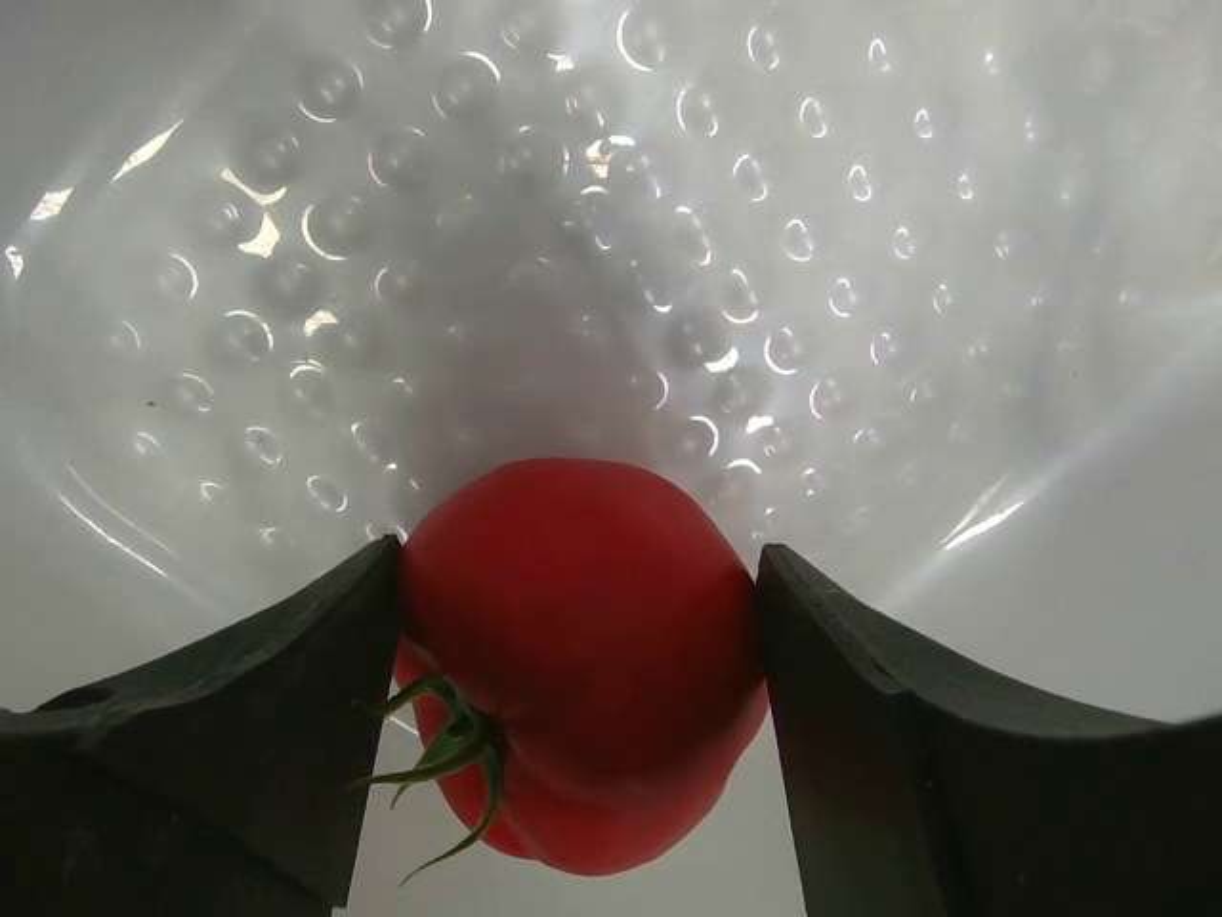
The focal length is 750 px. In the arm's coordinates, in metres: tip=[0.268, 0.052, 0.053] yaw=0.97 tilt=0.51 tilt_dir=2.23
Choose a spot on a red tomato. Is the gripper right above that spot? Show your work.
Red tomato: pixel (573, 669)
Where the gripper would land: (584, 561)
Gap right in the picture: about -0.006 m
Gap up in the picture: about -0.002 m
Picture right, in the arm's axes = (cos(yaw), sin(yaw)) = (cos(0.97), sin(0.97)) = (0.565, 0.825)
Picture up, in the arm's axes = (-sin(yaw), cos(yaw)) = (-0.825, 0.565)
Move = gap right * picture right + gap up * picture up = -0.006 * (0.565, 0.825) + (-0.002) * (-0.825, 0.565) = (-0.002, -0.006) m
Goal = tip + move = (0.268, 0.052) + (-0.002, -0.006) = (0.266, 0.046) m
Length of the move = sqrt((-0.002)^2 + (-0.006)^2) = 0.006 m
Lined up (within 0.02 m)? 0.006 < 0.02, so yes
